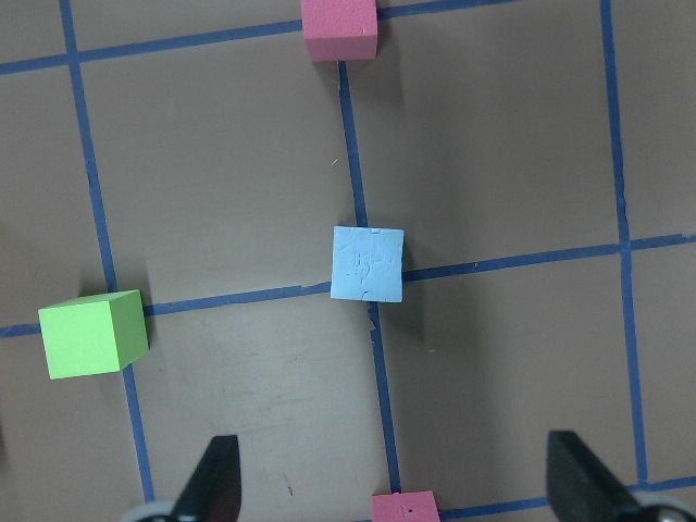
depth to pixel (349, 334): 0.479 metres
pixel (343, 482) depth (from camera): 0.492 metres
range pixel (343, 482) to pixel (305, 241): 0.237 metres
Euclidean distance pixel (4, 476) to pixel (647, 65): 0.723 metres
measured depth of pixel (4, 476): 0.492 metres
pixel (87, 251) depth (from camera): 0.473 metres
